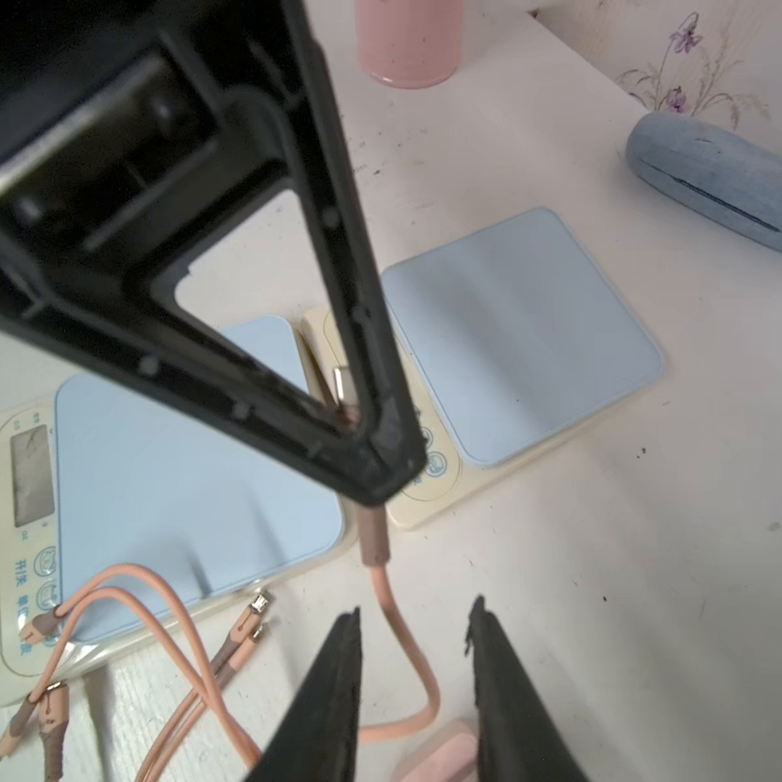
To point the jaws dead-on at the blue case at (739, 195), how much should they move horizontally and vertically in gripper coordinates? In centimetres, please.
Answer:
21.9 cm right, 6.4 cm up
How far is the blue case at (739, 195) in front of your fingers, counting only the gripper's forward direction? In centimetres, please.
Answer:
25.8 cm
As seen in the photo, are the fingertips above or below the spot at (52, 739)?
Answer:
above
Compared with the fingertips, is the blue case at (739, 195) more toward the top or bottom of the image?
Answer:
top
